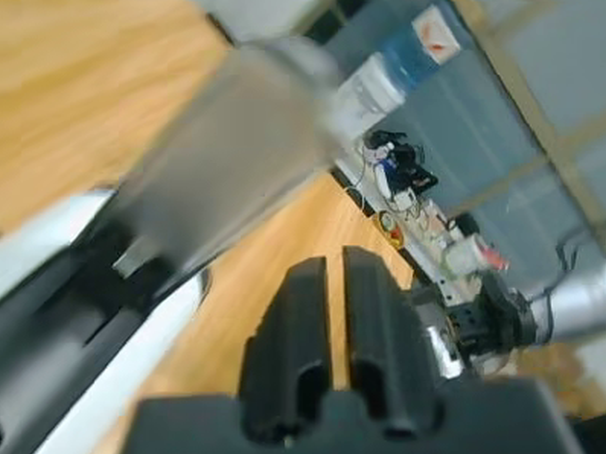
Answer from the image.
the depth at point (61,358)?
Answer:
19 centimeters
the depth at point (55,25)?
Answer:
62 centimeters
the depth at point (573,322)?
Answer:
41 centimeters
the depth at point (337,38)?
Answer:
266 centimeters
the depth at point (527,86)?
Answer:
234 centimeters
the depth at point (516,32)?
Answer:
228 centimeters
